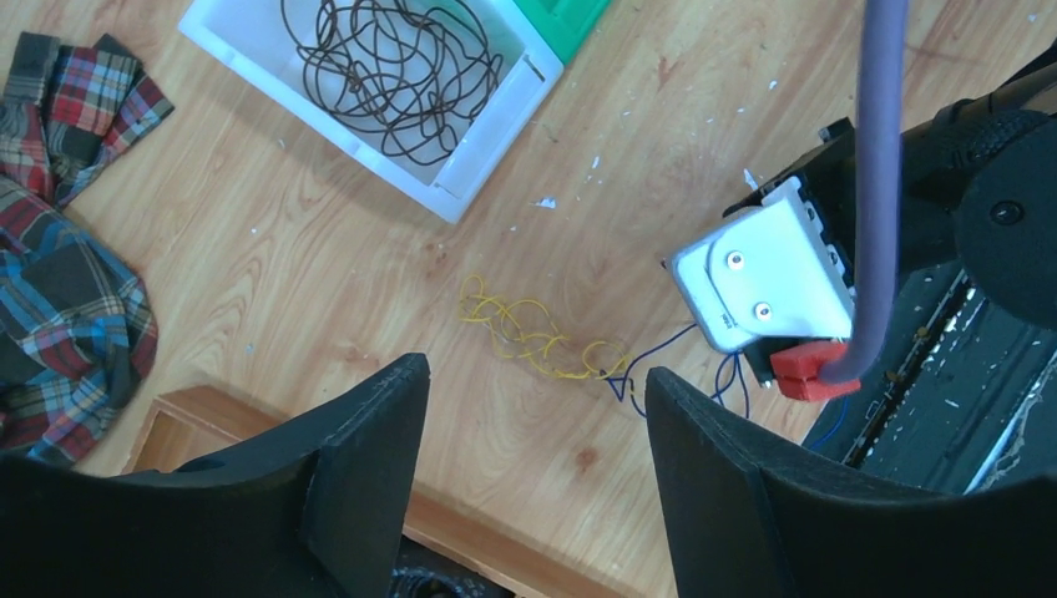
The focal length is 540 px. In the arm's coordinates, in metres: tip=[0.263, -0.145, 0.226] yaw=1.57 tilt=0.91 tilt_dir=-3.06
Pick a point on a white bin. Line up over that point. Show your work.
White bin: at (236, 28)
Going straight down, the gripper lands at: (571, 341)
Error right in the image ≈ -0.194 m
Error up in the image ≈ 0.181 m
Image right, in the arm's axes = (cos(yaw), sin(yaw)) = (cos(1.57), sin(1.57)) = (0.001, 1.000)
Image up, in the arm's axes = (-sin(yaw), cos(yaw)) = (-1.000, 0.001)
Move = error right × image right + error up × image up = -0.194 × (0.001, 1.000) + 0.181 × (-1.000, 0.001) = (-0.181, -0.194) m
Target = tip + move = (0.263, -0.145) + (-0.181, -0.194) = (0.082, -0.339) m
Length of the move = √((-0.181)² + (-0.194)²) = 0.265 m
Lined up to begin with (within 0.02 m)? 0.265 ≥ 0.02, so no
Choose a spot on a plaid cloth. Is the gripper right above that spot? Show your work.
Plaid cloth: at (86, 105)
Going straight down, the gripper lands at: (571, 341)
Error right in the image ≈ -0.337 m
Error up in the image ≈ 0.157 m
Image right, in the arm's axes = (cos(yaw), sin(yaw)) = (cos(1.57), sin(1.57)) = (0.001, 1.000)
Image up, in the arm's axes = (-sin(yaw), cos(yaw)) = (-1.000, 0.001)
Move = error right × image right + error up × image up = -0.337 × (0.001, 1.000) + 0.157 × (-1.000, 0.001) = (-0.157, -0.337) m
Target = tip + move = (0.263, -0.145) + (-0.157, -0.337) = (0.106, -0.482) m
Length of the move = √((-0.157)² + (-0.337)²) = 0.372 m
Lined up (within 0.02 m)? 0.372 ≥ 0.02, so no
